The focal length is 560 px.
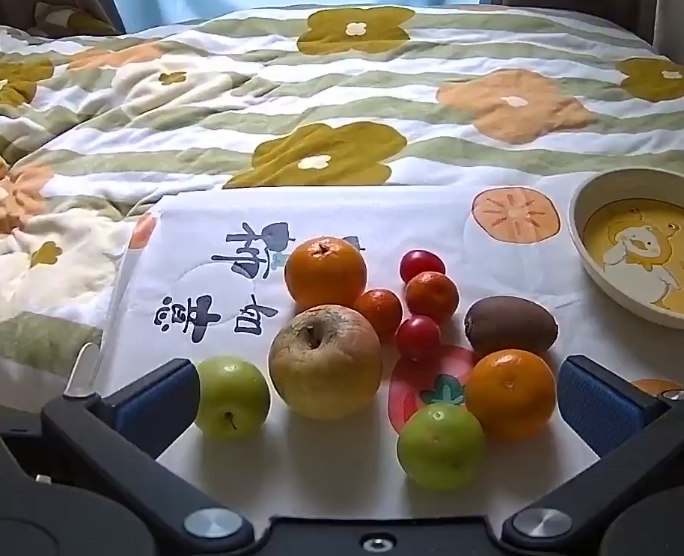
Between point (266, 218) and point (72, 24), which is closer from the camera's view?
point (266, 218)

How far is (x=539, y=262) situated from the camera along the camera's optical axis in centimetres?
45.1

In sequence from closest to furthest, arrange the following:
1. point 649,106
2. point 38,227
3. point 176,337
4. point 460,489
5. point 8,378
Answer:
point 460,489, point 176,337, point 8,378, point 38,227, point 649,106

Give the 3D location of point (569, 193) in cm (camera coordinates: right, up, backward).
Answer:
(22.4, 8.2, -51.4)

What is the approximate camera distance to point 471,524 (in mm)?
64

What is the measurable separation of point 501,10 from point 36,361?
1.28 metres

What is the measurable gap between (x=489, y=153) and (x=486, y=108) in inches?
5.88

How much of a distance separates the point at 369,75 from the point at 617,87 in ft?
1.75

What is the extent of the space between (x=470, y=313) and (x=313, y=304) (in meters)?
0.11

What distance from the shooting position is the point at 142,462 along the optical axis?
0.257ft

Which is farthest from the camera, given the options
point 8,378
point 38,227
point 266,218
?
point 38,227

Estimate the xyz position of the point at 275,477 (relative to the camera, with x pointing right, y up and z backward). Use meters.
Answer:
(-0.043, -0.127, -0.337)

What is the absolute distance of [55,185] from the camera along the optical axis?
0.91 meters

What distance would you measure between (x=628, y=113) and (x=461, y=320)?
0.79m

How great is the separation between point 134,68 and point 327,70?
1.442 ft

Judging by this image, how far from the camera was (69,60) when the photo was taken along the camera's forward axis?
1.18 metres

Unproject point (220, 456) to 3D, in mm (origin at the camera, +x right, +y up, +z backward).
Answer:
(-80, -118, -348)

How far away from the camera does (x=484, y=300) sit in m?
0.39

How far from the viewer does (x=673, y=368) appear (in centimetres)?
36.3

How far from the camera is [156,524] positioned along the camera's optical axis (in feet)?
0.21

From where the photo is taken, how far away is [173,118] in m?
1.02

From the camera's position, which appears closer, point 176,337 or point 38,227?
point 176,337

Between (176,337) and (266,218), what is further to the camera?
(266,218)
